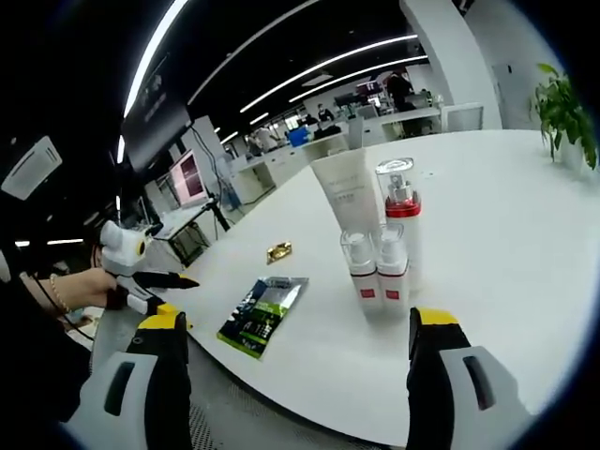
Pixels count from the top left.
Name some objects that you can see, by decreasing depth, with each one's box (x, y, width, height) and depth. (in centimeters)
- computer monitor: [335, 93, 29, 15], 451.0 cm
- computer monitor: [356, 81, 26, 15], 388.8 cm
- computer monitor: [170, 150, 38, 58], 82.8 cm
- computer monitor: [121, 60, 71, 114], 57.0 cm
- gold wrapped candy: [267, 242, 25, 22], 46.2 cm
- green black snack packet: [218, 277, 90, 82], 28.6 cm
- white squeeze tube: [311, 148, 69, 84], 19.7 cm
- small white bottle: [340, 231, 42, 83], 17.5 cm
- red white pump bottle: [376, 158, 47, 132], 17.1 cm
- small white bottle: [376, 225, 34, 92], 16.3 cm

